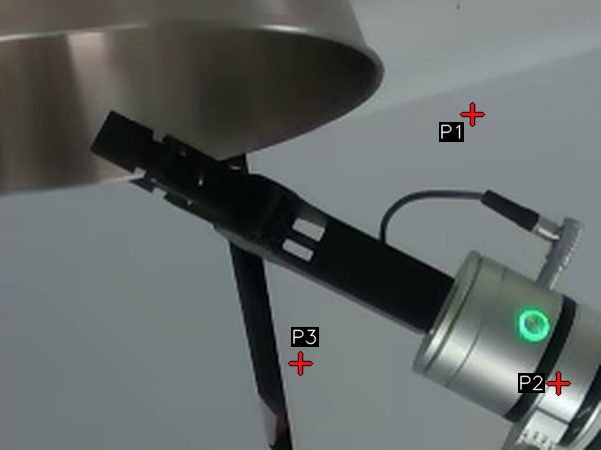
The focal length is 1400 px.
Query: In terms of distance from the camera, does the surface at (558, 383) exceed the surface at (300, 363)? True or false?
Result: false
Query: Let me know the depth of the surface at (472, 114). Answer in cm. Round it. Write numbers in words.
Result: ninety-eight centimetres
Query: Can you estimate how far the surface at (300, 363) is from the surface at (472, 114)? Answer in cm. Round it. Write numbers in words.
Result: twenty-two centimetres
